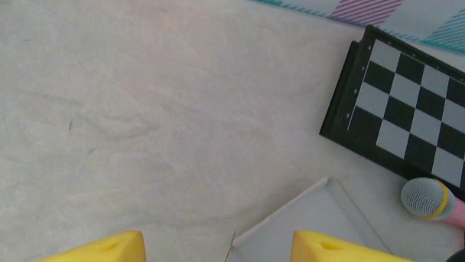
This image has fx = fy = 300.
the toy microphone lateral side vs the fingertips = Right
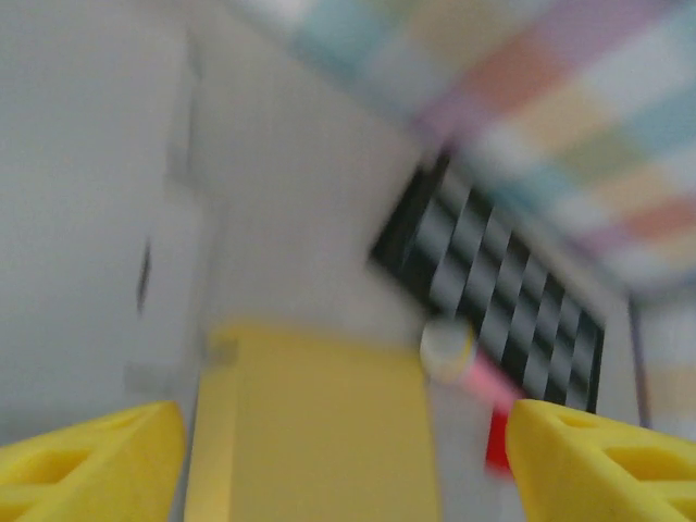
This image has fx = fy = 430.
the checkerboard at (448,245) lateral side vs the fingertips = Right
